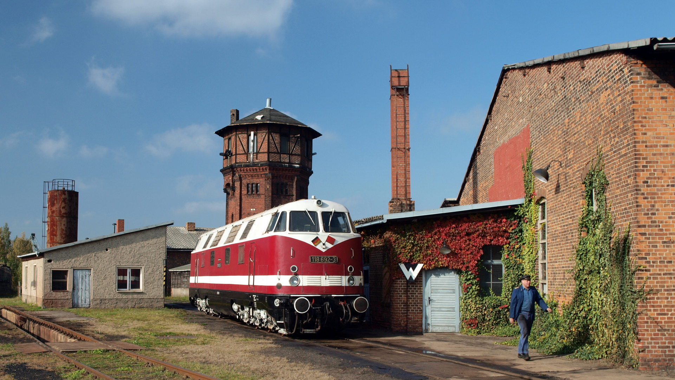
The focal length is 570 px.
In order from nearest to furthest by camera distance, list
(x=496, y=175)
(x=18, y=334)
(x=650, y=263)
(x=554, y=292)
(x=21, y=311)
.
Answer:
1. (x=650, y=263)
2. (x=554, y=292)
3. (x=18, y=334)
4. (x=496, y=175)
5. (x=21, y=311)

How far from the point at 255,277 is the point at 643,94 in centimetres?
995

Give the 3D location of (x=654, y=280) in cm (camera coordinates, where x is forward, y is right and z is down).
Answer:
(955, 530, 151)

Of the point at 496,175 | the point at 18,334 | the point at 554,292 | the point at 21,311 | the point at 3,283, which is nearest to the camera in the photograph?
the point at 554,292

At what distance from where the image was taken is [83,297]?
25.3 meters

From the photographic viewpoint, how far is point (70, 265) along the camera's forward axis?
2523 centimetres

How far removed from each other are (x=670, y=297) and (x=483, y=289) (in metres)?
6.07

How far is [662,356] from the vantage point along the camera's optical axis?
9.38 m

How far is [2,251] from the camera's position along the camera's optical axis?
6569cm

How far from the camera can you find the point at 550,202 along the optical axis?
13.2 metres

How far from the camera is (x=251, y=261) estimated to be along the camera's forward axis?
1556 cm

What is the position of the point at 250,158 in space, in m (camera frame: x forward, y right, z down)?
(45.84, -7.02, -2.50)

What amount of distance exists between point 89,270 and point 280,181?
21.9 meters

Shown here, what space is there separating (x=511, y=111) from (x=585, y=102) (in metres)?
5.18

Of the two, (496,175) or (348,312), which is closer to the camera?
(348,312)

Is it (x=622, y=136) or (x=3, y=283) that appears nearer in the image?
(x=622, y=136)

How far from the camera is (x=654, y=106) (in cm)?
974

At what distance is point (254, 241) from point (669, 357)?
9833mm

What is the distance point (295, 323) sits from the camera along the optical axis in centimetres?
1362

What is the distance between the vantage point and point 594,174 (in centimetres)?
1095

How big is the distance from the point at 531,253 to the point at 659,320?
498cm

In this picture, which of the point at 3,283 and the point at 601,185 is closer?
the point at 601,185

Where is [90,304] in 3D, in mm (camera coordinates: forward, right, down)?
(25266, -10929, 5060)
